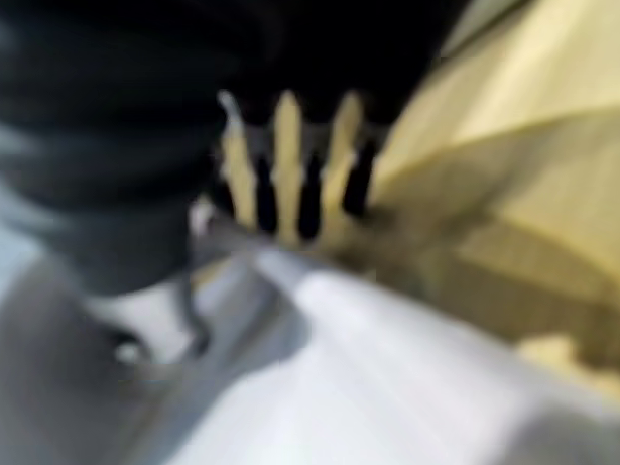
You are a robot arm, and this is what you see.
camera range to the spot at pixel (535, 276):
7 cm.
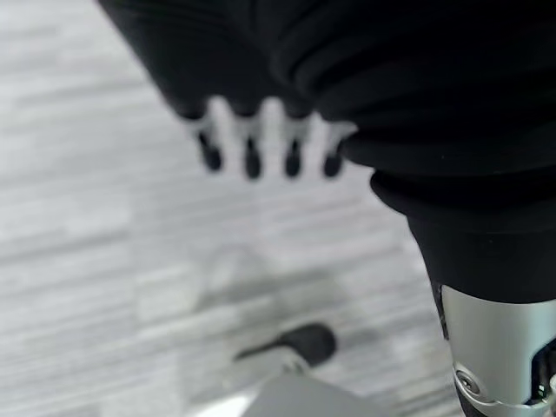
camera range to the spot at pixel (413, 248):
57 cm.
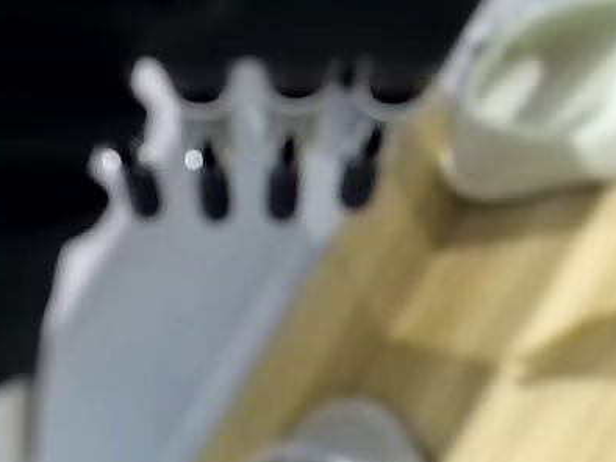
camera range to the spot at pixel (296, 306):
43 cm.
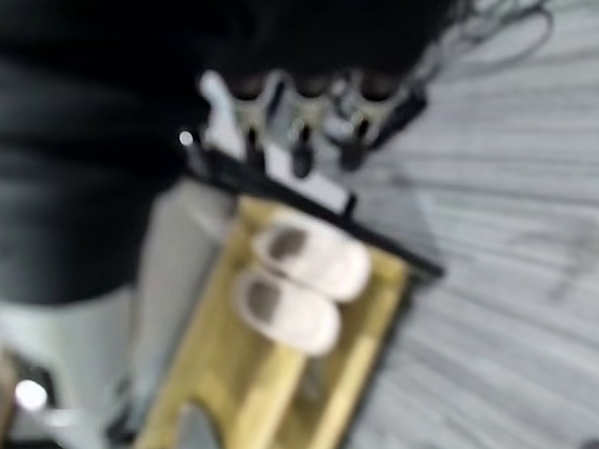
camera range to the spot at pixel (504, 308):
59 cm.
